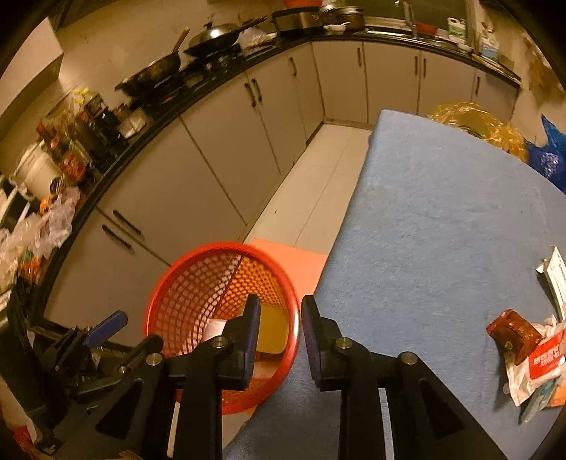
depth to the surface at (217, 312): 0.347 meters
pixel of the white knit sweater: not in frame
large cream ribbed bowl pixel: no large cream ribbed bowl in this image
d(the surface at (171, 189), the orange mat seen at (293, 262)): 0.505 meters
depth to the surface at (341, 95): 1.267 meters
